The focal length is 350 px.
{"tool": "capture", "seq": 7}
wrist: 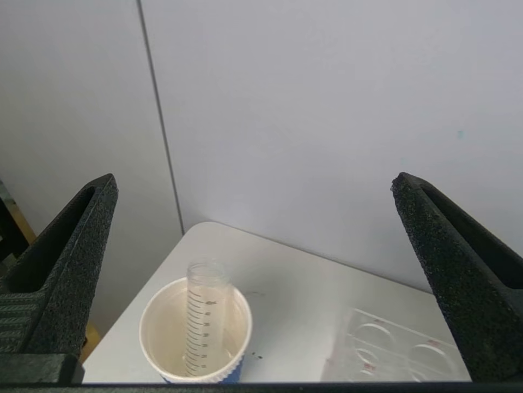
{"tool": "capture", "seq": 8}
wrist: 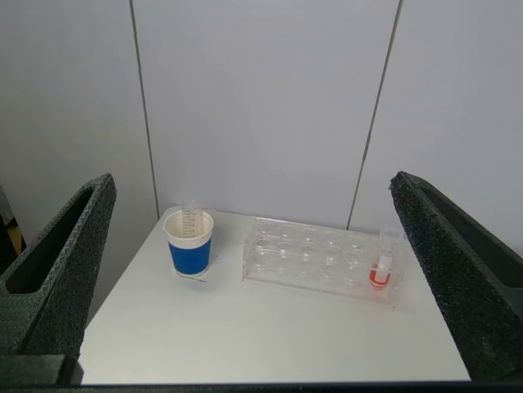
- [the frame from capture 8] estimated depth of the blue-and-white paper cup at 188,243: 0.537 metres
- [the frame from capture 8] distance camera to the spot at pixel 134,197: 0.792 metres
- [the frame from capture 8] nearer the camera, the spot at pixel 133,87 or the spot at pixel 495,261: the spot at pixel 495,261
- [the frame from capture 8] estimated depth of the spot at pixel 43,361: 0.057 metres
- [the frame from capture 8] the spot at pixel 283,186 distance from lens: 0.692 metres
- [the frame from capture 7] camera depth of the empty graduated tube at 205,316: 0.260 metres
